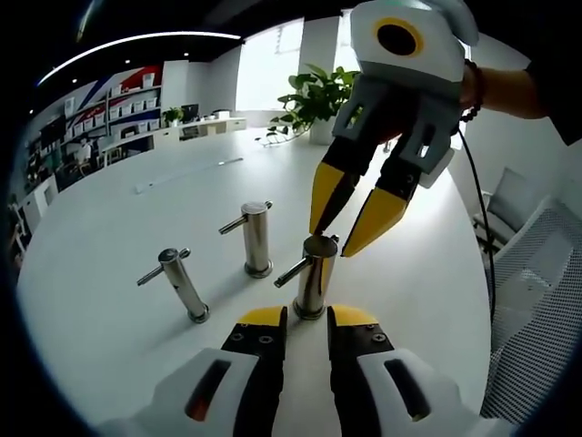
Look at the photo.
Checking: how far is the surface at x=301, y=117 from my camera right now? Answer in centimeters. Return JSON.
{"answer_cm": 66.5}
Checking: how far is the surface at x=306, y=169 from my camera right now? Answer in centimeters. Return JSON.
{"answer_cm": 43.8}
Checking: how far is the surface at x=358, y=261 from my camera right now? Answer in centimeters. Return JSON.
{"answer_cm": 19.2}
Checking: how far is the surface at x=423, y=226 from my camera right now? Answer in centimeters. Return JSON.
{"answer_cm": 26.9}
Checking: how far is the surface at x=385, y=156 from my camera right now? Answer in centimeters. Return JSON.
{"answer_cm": 75.2}
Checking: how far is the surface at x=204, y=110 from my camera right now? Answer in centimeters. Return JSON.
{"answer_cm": 418.9}
